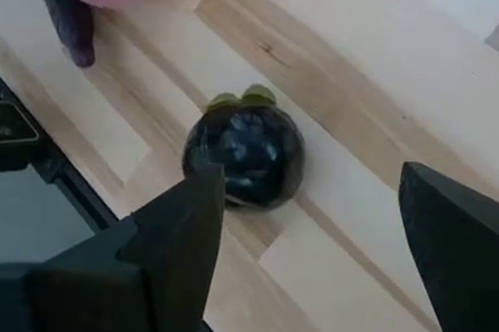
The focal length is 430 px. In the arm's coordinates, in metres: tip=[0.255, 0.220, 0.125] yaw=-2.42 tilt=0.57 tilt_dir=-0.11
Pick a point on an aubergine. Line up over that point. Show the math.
Aubergine: at (245, 137)
Where the gripper would land: (392, 152)
Offset right in the picture ≈ -0.064 m
Offset up in the picture ≈ 0.008 m
Picture right, in the arm's axes = (cos(yaw), sin(yaw)) = (cos(-2.42), sin(-2.42)) = (-0.751, -0.661)
Picture up, in the arm's axes = (-sin(yaw), cos(yaw)) = (0.661, -0.751)
Move = offset right × picture right + offset up × picture up = -0.064 × (-0.751, -0.661) + 0.008 × (0.661, -0.751) = (0.053, 0.036) m
New position = tip + move = (0.255, 0.220) + (0.053, 0.036) = (0.308, 0.256) m
Distance to move = √(0.053² + 0.036²) = 0.064 m
Lined up to begin with (within 0.02 m)? 0.064 ≥ 0.02, so no
